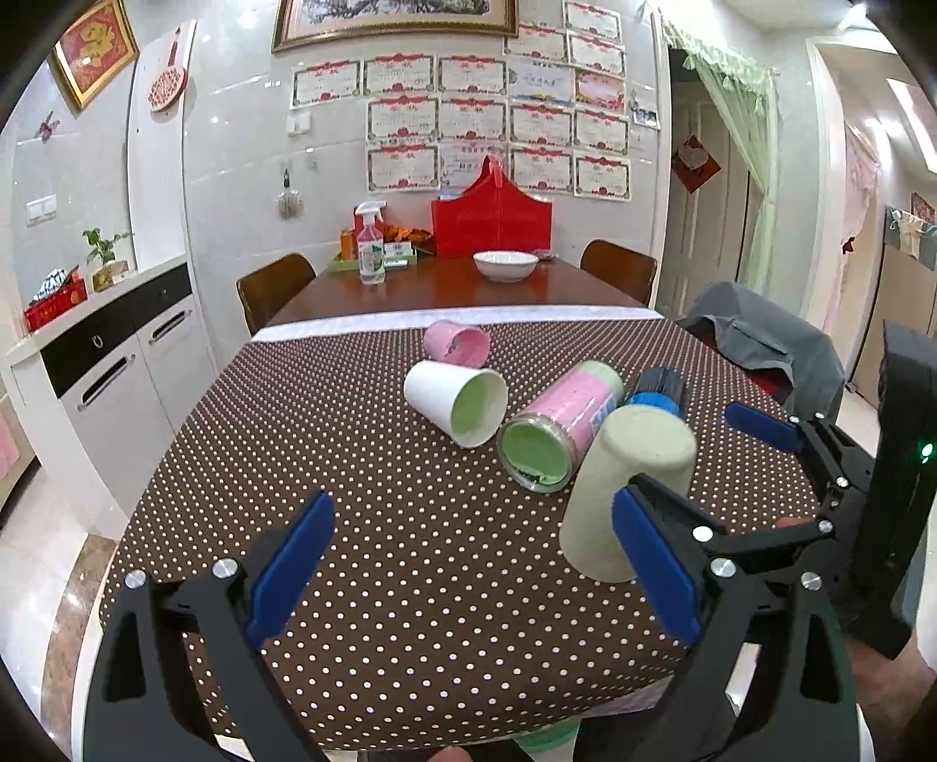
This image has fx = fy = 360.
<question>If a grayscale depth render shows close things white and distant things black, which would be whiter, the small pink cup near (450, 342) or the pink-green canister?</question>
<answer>the pink-green canister</answer>
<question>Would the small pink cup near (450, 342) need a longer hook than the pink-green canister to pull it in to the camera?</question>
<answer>yes</answer>
